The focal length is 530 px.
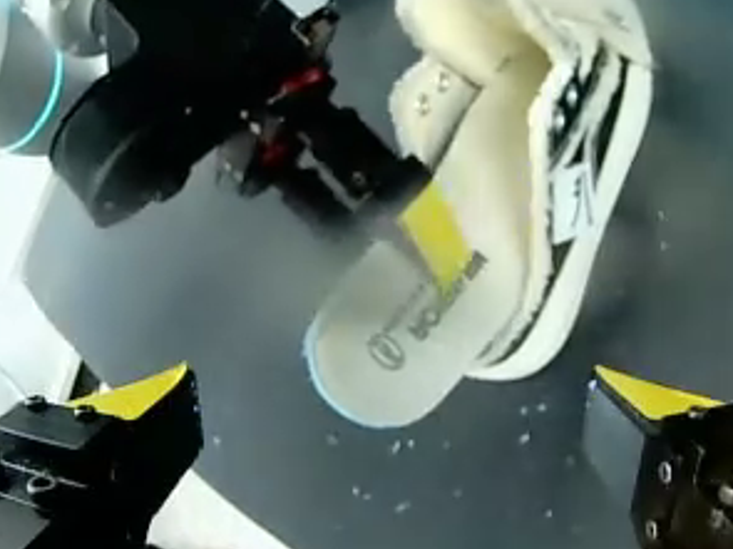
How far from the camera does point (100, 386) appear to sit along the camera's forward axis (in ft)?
5.622

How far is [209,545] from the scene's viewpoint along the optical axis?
1261 mm

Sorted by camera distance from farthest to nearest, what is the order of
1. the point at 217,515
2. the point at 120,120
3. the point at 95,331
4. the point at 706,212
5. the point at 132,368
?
the point at 217,515 → the point at 95,331 → the point at 132,368 → the point at 706,212 → the point at 120,120

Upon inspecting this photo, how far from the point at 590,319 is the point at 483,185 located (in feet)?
0.312

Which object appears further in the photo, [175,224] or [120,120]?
[175,224]

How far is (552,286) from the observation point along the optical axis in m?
0.240

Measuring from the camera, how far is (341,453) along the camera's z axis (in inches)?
12.40

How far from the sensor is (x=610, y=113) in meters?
0.239

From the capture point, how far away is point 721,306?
8.79 inches

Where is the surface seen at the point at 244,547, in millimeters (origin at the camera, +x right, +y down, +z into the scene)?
(-313, 711, 1198)

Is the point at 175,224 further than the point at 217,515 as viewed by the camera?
No

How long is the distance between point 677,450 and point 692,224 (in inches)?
8.75

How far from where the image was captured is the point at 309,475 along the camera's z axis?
1.053 ft

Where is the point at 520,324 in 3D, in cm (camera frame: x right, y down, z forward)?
(7.2, 2.5, 23.9)

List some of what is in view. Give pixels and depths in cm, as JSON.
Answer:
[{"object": "shoe", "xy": [567, 142], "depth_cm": 21.7}]

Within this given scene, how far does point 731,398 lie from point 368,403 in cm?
17.7

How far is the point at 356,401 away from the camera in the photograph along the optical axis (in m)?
0.194

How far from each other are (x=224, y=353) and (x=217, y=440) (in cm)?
6.7
